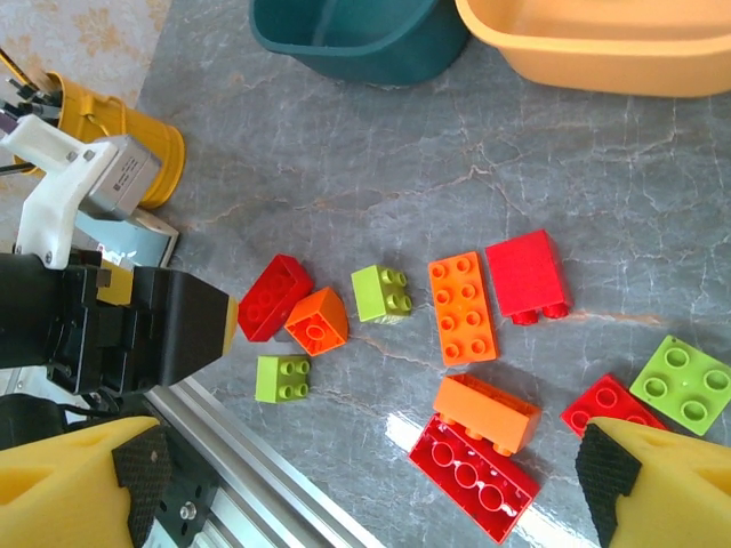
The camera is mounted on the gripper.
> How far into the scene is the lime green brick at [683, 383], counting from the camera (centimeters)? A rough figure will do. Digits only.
19
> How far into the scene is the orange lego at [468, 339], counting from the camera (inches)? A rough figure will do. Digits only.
10
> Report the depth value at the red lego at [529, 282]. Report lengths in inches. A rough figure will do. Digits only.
9
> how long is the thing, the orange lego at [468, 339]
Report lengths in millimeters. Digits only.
62
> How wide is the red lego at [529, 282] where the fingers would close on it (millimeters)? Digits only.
34
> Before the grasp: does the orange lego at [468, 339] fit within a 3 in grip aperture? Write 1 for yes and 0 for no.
1
